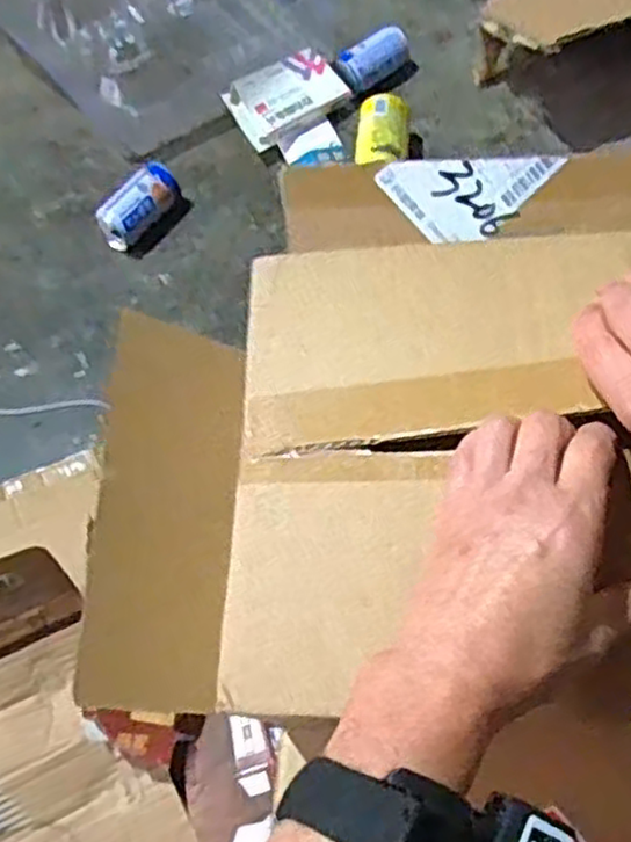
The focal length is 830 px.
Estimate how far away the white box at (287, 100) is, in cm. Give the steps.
Endpoints: (236, 124), (332, 66)
Physical size ≈ 14.4 cm
Size in the image = √((332 - 236)² + (124 - 66)²) = 112 px
Depth = focal length × physical size / size in the image = 830 × 14.4 / 112 = 106.7 cm
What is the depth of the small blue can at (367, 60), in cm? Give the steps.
Endpoints: (341, 78), (407, 39)
Physical size ≈ 10.4 cm
Size in the image = √((407 - 341)² + (78 - 39)²) = 77 px
Depth = focal length × physical size / size in the image = 830 × 10.4 / 77 = 112.1 cm
